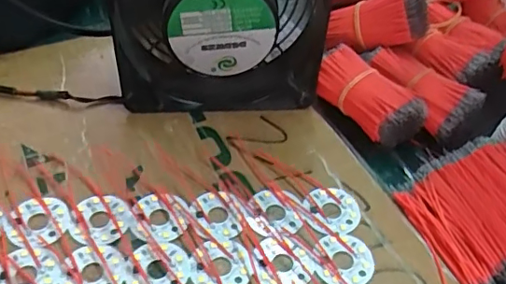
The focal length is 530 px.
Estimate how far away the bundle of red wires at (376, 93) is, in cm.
33.0
